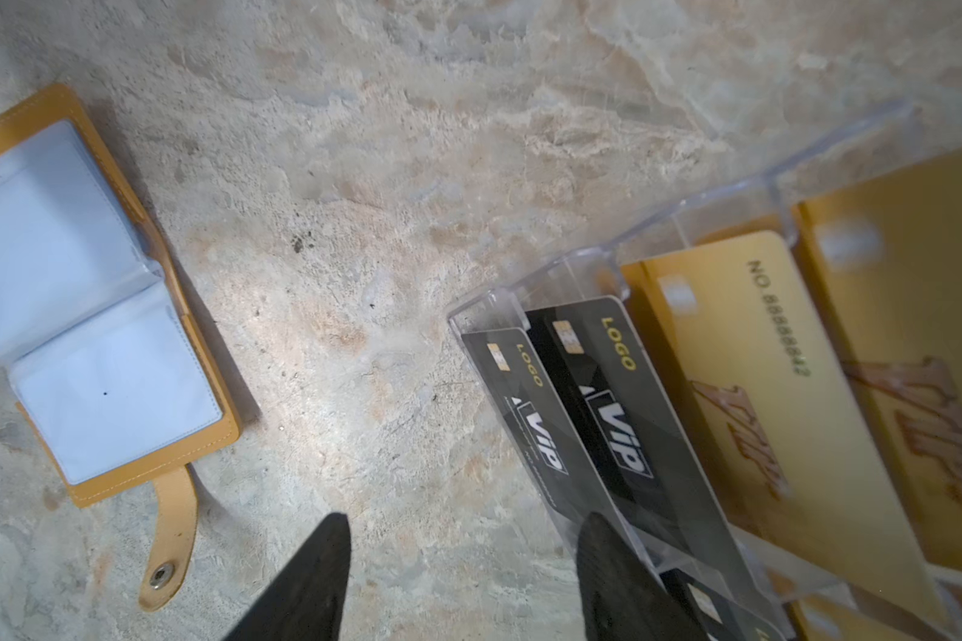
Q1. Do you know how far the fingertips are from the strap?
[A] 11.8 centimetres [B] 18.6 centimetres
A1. B

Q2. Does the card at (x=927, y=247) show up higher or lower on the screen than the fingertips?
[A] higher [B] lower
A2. A

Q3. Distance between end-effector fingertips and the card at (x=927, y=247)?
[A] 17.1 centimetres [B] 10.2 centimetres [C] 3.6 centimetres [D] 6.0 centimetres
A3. B

